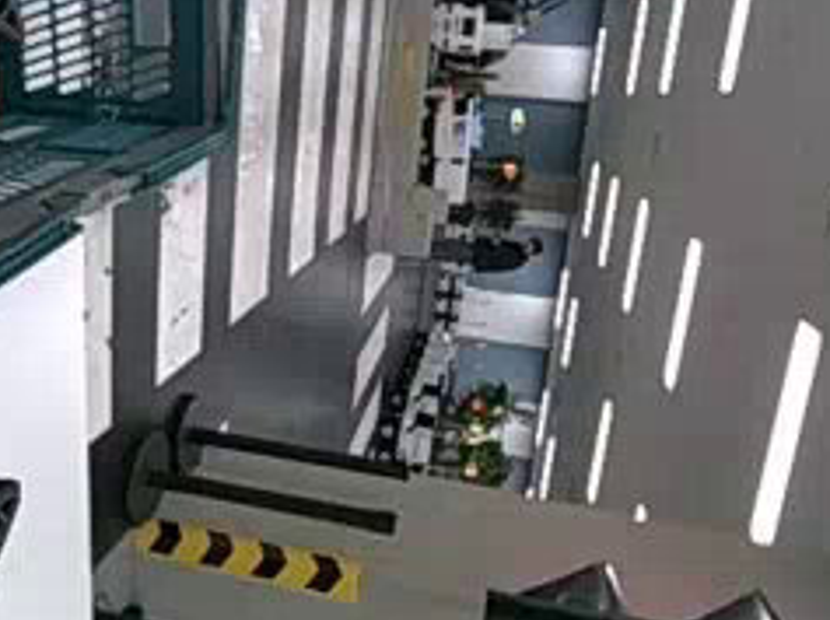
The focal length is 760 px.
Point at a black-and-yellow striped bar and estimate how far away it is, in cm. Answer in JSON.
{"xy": [302, 572], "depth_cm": 250.8}
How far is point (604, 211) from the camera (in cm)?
1075.0
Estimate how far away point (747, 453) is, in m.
4.30
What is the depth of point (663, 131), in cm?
777.8
